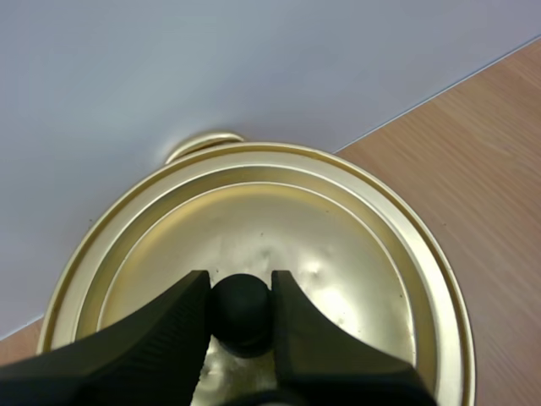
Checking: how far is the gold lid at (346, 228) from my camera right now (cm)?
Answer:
Looks like 15.3 cm.
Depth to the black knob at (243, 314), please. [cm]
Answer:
The black knob at (243, 314) sits about 11.4 cm away.
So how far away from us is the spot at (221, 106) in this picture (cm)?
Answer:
16.8 cm from the camera.
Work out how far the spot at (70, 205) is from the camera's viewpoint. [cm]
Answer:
16.5 cm or so.
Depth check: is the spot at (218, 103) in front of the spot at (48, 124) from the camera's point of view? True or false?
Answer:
False.
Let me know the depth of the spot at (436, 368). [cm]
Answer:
Around 13.0 cm.
